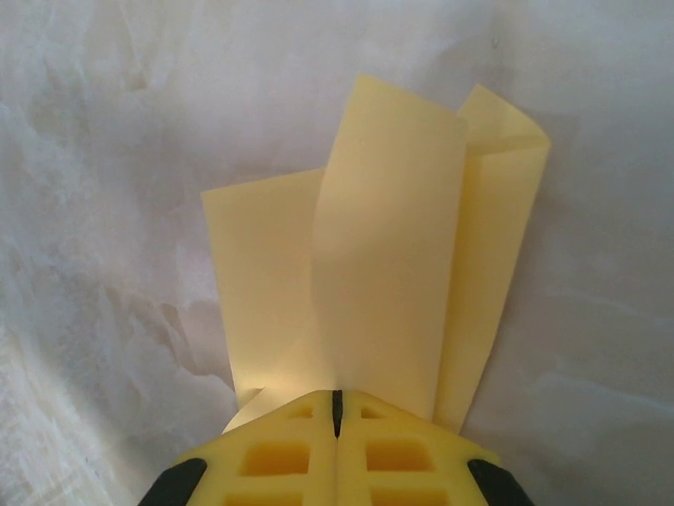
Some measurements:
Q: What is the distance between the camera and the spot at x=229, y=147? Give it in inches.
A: 4.0 in from the camera.
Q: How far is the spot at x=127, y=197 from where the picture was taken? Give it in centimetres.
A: The depth is 13.3 cm.
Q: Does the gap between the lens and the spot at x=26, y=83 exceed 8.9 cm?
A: yes
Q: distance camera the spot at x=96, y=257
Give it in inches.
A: Estimated at 6.0 in.
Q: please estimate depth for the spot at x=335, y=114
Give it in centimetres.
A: Maybe 8.2 cm.
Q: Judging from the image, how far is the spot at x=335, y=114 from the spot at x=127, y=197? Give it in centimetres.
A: About 8.4 cm.
